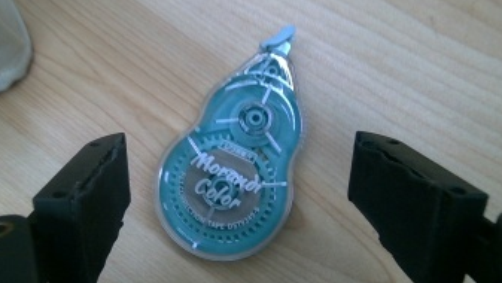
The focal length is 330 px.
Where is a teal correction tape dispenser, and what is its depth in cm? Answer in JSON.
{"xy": [224, 182], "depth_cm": 12.3}
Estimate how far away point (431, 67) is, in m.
0.136
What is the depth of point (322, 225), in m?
0.129
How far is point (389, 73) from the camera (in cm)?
13.6
